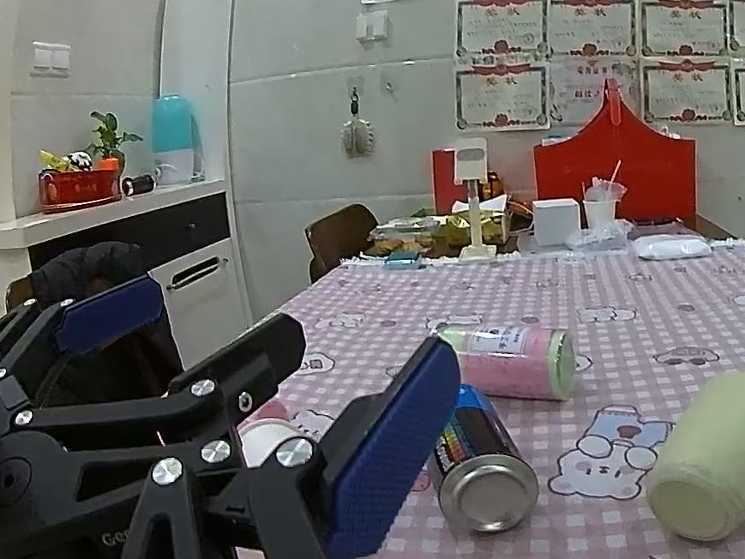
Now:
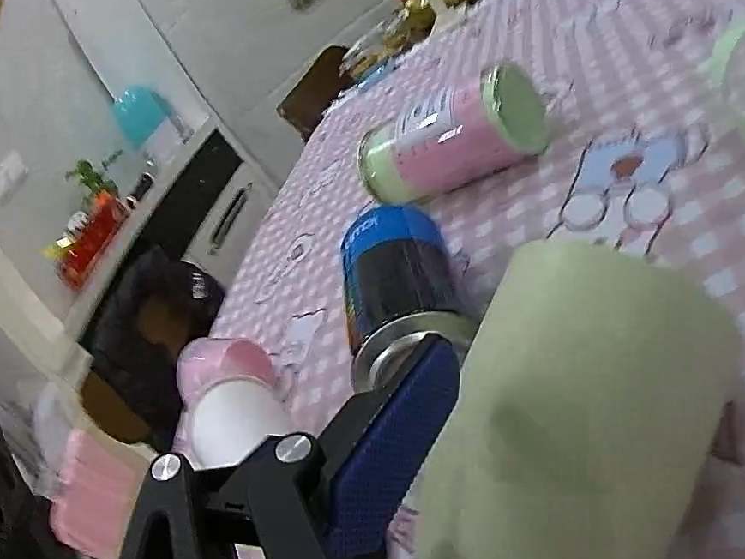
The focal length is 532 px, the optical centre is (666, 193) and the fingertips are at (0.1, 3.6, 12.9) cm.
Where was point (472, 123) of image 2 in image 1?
[532, 360]
